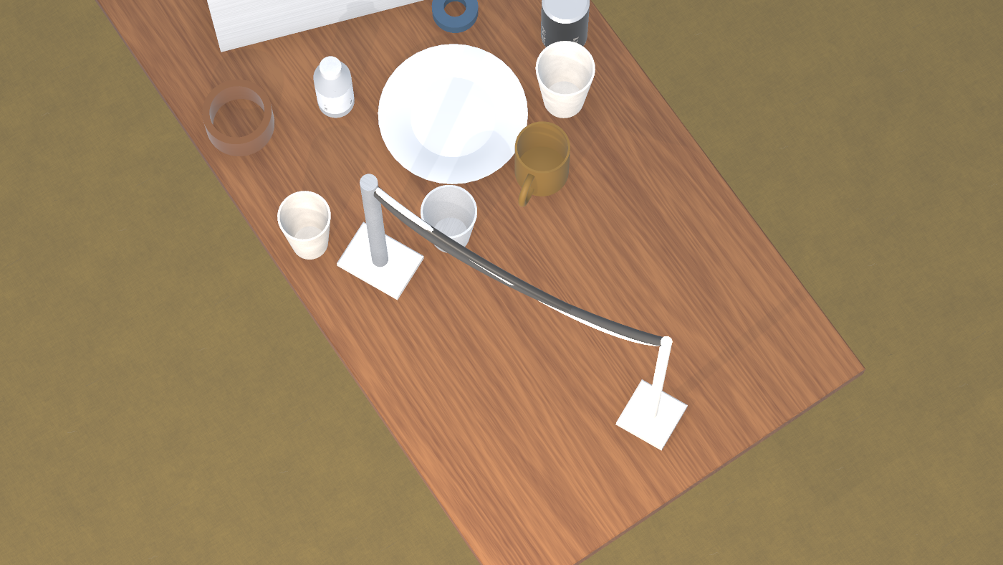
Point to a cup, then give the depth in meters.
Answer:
[305, 223], 3.651 meters

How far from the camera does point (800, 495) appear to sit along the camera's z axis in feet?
14.61

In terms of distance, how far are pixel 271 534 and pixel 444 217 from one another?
977 mm

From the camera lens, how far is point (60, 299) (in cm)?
456.2

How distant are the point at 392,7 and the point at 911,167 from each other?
1.25m

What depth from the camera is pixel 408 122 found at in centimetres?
370.6

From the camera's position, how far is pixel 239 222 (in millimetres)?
4604

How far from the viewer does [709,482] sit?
4462mm

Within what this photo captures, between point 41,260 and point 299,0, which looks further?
point 41,260

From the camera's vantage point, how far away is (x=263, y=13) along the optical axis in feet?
12.02

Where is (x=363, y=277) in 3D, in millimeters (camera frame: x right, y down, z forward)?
(-189, -7, 3628)

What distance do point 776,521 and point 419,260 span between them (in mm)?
1079

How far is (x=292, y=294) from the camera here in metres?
4.56

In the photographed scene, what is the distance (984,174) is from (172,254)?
4.663ft

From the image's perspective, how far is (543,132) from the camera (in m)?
3.64

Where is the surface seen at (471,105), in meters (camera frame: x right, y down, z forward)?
(-0.042, -0.248, 3.715)

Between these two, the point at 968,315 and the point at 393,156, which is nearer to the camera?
the point at 393,156

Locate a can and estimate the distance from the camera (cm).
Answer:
[564, 21], 362.7 cm

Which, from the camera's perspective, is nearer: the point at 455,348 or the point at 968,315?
the point at 455,348
